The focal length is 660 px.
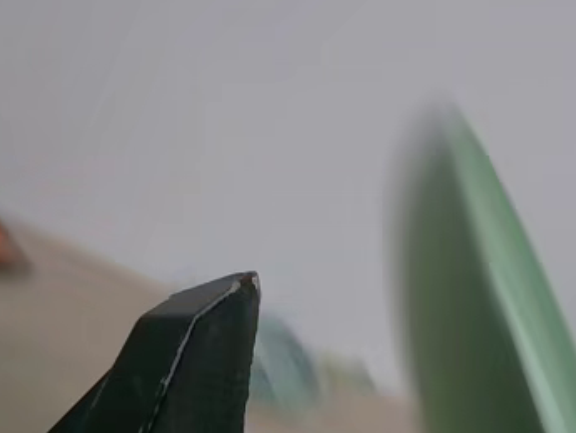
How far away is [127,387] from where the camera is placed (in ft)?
0.224

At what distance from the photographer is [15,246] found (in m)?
0.544

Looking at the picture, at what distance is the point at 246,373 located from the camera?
10.0cm

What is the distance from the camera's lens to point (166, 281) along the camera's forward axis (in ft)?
2.215

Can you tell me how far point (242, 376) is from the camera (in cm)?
9.7

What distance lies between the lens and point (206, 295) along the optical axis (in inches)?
3.46
